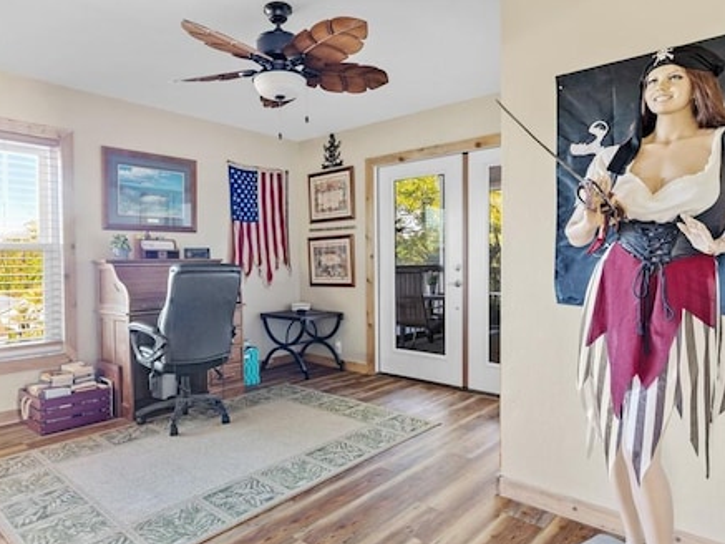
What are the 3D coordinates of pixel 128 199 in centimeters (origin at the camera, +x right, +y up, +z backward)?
(-202, 62, -395)

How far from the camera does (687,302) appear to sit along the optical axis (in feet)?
5.47

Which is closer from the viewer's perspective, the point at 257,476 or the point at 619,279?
the point at 619,279

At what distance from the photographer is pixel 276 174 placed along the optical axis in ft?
17.2

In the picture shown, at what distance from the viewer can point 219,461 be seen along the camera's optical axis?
2747 mm

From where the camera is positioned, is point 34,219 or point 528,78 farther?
point 34,219

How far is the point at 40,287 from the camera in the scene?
350 centimetres

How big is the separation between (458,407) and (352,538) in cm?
201

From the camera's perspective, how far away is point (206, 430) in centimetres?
325

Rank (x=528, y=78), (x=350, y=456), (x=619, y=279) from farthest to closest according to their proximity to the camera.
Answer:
(x=350, y=456) → (x=528, y=78) → (x=619, y=279)

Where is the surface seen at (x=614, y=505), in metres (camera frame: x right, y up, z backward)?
(1.06, -0.99, -2.20)

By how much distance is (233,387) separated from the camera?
163 inches

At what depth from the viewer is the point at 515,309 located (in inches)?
95.1

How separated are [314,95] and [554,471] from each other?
311 centimetres

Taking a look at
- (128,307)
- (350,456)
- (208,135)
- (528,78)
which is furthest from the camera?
(208,135)

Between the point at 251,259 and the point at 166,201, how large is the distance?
108 cm

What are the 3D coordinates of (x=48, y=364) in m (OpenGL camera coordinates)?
(-2.39, -0.70, -3.45)

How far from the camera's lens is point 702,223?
169 cm

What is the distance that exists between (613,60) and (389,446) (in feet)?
7.71

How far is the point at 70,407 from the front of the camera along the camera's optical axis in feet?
10.5

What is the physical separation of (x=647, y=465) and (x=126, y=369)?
3218 millimetres

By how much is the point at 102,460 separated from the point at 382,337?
2.85 metres

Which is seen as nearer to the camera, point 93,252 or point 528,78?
point 528,78
